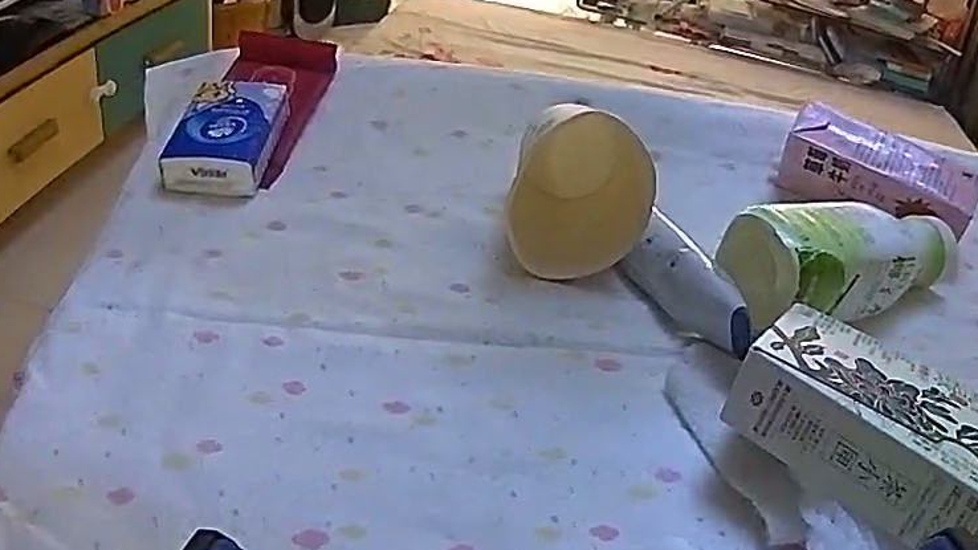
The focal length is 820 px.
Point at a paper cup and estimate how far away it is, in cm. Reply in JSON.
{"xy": [581, 190], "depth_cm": 35.9}
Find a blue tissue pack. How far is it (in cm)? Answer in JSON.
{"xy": [220, 142], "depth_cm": 38.5}
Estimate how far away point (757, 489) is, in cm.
28.1
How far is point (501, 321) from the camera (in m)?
0.352
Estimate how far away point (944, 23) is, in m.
2.504
